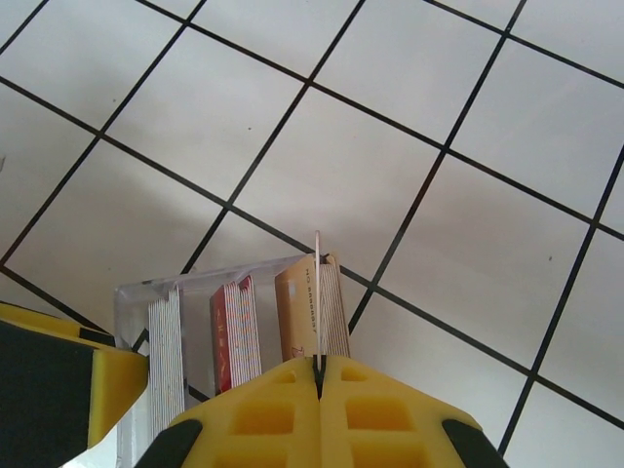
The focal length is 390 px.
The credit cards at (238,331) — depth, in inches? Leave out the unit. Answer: 6.0
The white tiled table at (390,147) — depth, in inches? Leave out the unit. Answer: 9.6
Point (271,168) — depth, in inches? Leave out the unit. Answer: 9.5
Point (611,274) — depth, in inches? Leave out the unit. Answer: 8.8
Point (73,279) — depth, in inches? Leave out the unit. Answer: 8.9
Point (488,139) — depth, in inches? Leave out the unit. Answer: 9.6
